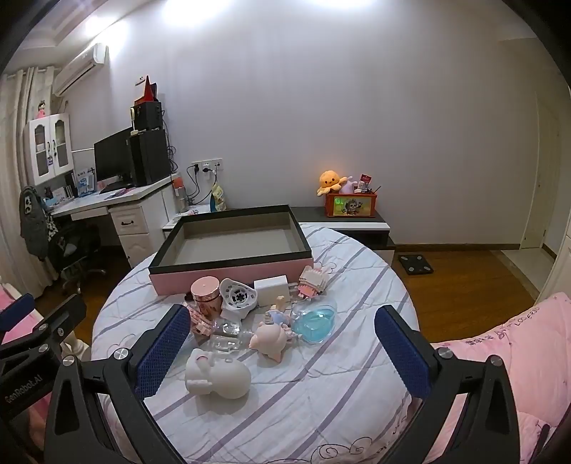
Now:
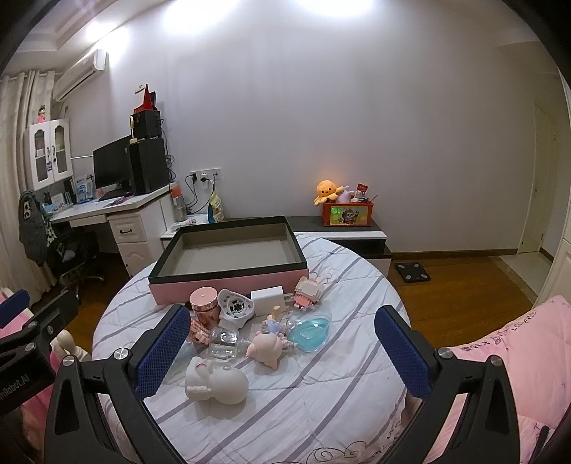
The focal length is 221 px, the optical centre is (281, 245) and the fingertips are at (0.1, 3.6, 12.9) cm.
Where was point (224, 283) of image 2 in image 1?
[226, 272]
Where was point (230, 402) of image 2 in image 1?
[231, 396]
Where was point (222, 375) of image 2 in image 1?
[223, 368]
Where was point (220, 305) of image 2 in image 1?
[222, 295]
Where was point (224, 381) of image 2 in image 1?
[226, 375]
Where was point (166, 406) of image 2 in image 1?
[165, 400]
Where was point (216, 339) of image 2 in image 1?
[217, 330]
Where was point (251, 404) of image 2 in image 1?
[254, 398]
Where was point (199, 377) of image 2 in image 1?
[200, 370]
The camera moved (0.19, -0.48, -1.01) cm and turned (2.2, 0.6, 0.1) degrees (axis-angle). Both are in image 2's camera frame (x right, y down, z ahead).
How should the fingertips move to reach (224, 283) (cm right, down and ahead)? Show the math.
Same point in image 1: (226, 272)
Lens distortion: small
With the camera's turn undone = (226, 272) rotated by (-2.2, -0.6, -0.1) degrees = (223, 281)
Disparity in y = 281 − 283 = -2 px, too small to triangulate
Depth ≈ 35.3 cm
Right of the camera ≈ -9.4 cm
Down from the camera ≈ 6.3 cm
From the fingertips = (right, down, depth) − fingertips = (-9.4, 6.3, 35.3) − (0.1, 3.6, 12.9) = (-9.5, 2.7, 22.4) cm
Between the fingers? no
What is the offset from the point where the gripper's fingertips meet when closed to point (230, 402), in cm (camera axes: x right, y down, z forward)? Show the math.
Same point in image 1: (231, 396)
Lens distortion: too large to triangulate
Depth ≈ 18.6 cm
Right of the camera ≈ -5.4 cm
Down from the camera ≈ 16.7 cm
From the fingertips = (right, down, depth) − fingertips = (-5.4, 16.7, 18.6) − (0.1, 3.6, 12.9) = (-5.5, 13.1, 5.7) cm
Between the fingers? no
